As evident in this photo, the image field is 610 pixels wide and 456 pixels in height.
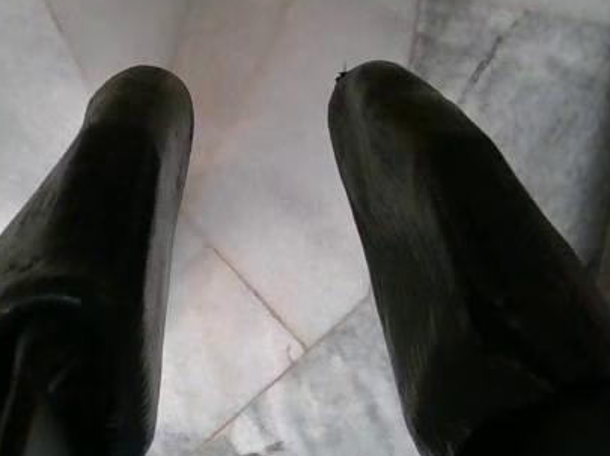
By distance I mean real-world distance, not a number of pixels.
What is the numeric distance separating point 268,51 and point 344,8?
0.301 feet

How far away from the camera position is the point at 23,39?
21.71 inches

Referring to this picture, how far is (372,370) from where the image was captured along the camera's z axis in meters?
0.700

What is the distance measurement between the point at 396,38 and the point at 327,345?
33.9 cm

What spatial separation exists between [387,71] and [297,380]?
2.042 ft

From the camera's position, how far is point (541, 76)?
0.669 meters

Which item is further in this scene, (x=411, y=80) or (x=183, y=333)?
(x=183, y=333)

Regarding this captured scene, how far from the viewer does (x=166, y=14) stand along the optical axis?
578 mm

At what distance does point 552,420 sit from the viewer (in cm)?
7.9

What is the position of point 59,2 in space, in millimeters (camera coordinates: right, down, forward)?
(-240, -221, 553)

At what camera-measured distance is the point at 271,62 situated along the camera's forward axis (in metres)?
0.608

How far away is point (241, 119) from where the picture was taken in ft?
2.006

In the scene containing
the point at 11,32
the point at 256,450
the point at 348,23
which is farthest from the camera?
the point at 256,450

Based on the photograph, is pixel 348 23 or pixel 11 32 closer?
pixel 11 32

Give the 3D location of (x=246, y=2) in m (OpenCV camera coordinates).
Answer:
(-0.060, -0.230, 0.593)

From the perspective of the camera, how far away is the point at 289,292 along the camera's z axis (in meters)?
0.654

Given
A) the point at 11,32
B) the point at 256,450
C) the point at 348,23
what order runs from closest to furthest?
the point at 11,32 → the point at 348,23 → the point at 256,450

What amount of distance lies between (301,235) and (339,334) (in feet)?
0.399

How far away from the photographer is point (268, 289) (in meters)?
0.649

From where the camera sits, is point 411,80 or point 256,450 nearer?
point 411,80

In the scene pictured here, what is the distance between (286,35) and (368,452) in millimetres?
471

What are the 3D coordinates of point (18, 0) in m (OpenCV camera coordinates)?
(-0.278, -0.221, 0.545)
